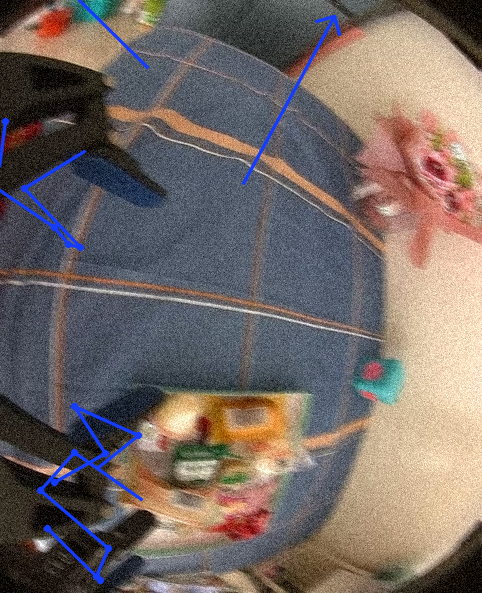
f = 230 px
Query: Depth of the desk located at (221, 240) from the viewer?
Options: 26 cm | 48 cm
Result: 26 cm
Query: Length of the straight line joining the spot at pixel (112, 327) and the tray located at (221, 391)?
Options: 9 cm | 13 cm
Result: 13 cm
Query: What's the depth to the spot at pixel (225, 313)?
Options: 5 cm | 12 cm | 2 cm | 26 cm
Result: 26 cm
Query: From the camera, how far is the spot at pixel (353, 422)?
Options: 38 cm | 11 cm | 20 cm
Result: 38 cm
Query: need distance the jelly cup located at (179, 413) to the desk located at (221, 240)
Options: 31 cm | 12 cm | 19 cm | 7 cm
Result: 19 cm
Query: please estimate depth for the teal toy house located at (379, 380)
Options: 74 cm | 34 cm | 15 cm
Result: 34 cm
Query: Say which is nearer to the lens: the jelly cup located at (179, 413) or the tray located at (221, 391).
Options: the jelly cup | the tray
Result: the jelly cup
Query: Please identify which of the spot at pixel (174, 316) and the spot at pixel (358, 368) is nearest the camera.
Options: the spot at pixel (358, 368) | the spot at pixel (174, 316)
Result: the spot at pixel (174, 316)
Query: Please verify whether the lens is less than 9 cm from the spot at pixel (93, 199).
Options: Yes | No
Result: No
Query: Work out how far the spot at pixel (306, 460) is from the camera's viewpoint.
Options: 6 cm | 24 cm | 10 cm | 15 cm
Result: 24 cm
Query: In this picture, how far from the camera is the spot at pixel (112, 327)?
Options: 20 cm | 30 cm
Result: 20 cm
